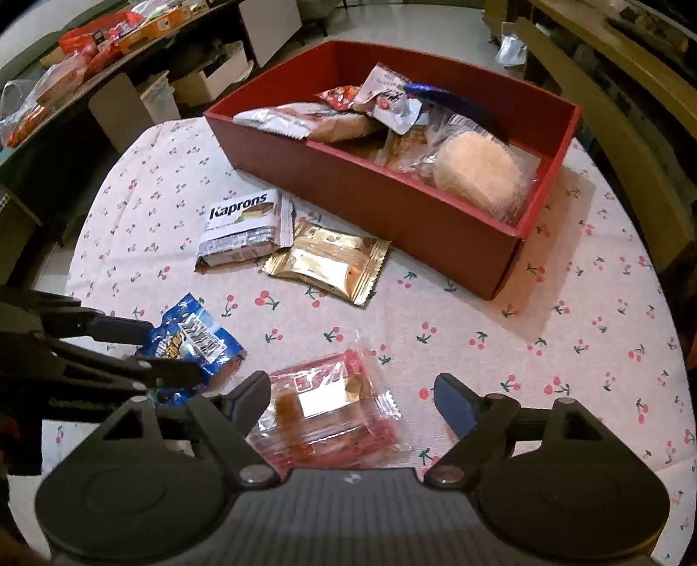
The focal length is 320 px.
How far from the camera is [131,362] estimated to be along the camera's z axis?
5.26 inches

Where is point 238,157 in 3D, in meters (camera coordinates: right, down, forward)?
(-0.107, -0.137, 0.272)

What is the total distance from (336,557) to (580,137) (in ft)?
2.293

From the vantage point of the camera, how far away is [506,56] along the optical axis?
2.116 ft

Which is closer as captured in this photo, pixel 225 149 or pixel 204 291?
pixel 204 291

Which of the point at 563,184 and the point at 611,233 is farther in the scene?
the point at 563,184

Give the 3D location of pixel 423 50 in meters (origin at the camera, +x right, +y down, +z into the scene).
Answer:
(0.296, -1.057, 1.030)

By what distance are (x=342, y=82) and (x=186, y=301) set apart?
320mm

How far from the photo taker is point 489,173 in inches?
7.16

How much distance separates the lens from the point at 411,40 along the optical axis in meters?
1.110

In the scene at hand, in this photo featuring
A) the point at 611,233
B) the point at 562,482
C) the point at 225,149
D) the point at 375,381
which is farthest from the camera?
the point at 225,149

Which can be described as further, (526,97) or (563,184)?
(563,184)

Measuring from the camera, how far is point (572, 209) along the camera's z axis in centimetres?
22.4

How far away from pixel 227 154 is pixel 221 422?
0.290 metres

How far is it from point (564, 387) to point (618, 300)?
0.089 m

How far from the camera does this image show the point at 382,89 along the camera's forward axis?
25.4 cm

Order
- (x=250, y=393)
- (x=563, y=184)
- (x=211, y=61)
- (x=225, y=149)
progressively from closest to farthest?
(x=250, y=393) → (x=563, y=184) → (x=225, y=149) → (x=211, y=61)

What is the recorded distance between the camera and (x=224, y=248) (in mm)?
225

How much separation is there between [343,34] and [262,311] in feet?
5.646

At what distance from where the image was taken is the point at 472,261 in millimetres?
177

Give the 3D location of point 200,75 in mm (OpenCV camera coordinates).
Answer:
(-400, -600, 631)

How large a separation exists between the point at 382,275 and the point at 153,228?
0.772ft

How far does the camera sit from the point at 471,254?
17.2cm
